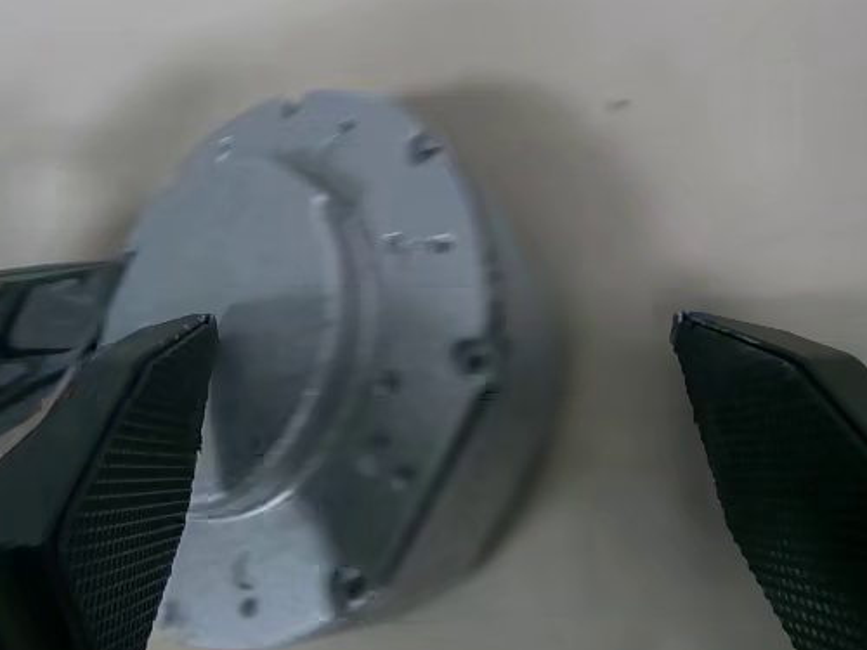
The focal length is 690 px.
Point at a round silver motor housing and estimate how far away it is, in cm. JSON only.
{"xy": [387, 371], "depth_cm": 9.5}
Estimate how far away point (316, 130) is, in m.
0.118
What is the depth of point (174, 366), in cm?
8.3
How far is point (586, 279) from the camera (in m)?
0.116
